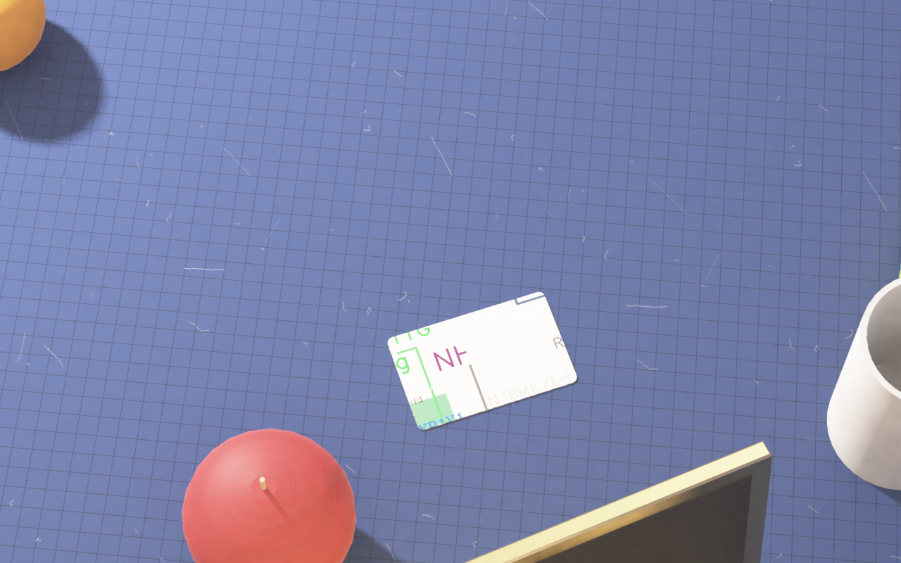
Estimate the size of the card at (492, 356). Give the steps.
Real size: about 8.6 cm
Edge pixels: (403, 385), (560, 335)
Size in the image = sqrt((560 - 403)^2 + (385 - 335)^2) = 165 px
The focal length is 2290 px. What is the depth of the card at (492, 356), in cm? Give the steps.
Depth = focal length * real size / size in the image = 2290 * 8.6 / 165 = 119.4 cm
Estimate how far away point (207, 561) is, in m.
1.078
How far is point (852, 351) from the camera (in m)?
1.095
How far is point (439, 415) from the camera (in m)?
1.167
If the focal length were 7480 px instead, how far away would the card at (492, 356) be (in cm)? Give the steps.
Depth = focal length * real size / size in the image = 7480 * 8.6 / 165 = 389.9 cm
